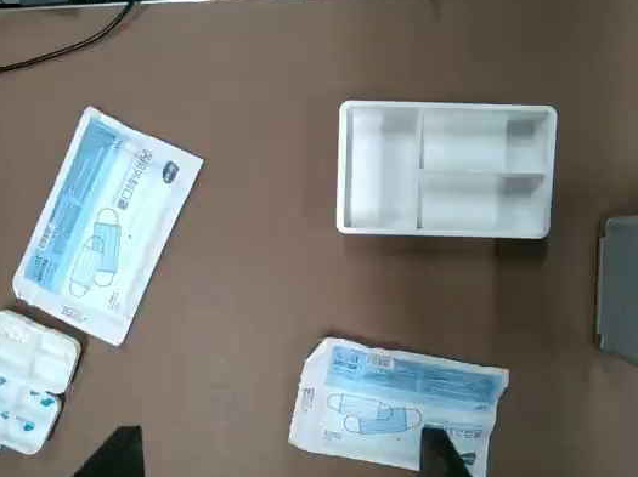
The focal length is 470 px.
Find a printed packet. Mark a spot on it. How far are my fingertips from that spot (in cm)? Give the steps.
Where the fingertips would meet: pixel (284, 435), depth ≈ 15.6 cm
Printed packet: pixel (404, 402), depth ≈ 56.0 cm
Forward = object depth - fingertip depth = 56.0 - 15.6 = 40.4 cm
Right of the fingertips ≈ 12.1 cm
Down from the fingertips ≈ 9.2 cm
Distance = sqrt(forward^2 + right^2 + down^2) = sqrt(40.4^2 + 12.1^2 + 9.2^2) = 43.2 cm
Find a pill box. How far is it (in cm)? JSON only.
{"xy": [23, 380], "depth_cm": 56.9}
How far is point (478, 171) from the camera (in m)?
0.542
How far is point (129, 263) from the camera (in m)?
0.556
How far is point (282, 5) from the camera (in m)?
0.534
